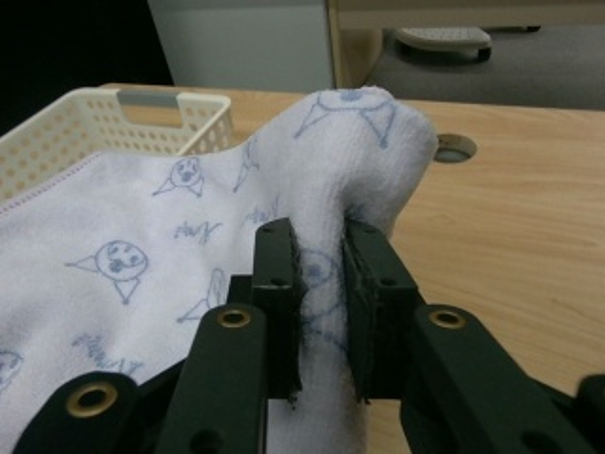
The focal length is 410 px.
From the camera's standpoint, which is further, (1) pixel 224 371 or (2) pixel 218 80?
(2) pixel 218 80

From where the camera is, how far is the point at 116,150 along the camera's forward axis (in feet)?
1.50

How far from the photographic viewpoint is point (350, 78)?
155.8 centimetres

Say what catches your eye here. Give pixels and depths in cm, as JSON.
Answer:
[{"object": "basket", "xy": [67, 133], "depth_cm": 42.3}]

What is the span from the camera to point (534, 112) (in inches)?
16.38

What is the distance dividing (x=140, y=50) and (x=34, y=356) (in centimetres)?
143.8

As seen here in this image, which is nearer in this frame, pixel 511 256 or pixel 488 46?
pixel 511 256

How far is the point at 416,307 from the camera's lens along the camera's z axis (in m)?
0.07

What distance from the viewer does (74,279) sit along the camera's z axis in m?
0.12

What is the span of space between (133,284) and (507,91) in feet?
5.49

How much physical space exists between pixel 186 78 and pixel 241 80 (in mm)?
237

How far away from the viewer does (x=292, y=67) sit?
1.49 meters

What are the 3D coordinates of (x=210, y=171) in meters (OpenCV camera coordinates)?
(-0.040, -0.024, 0.176)

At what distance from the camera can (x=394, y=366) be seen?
0.252ft

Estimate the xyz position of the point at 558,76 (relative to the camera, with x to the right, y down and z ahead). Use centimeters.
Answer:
(92.7, -54.5, 153.4)

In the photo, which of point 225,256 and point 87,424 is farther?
point 225,256

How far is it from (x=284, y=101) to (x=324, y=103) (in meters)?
0.43

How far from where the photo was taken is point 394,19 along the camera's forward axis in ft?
4.29
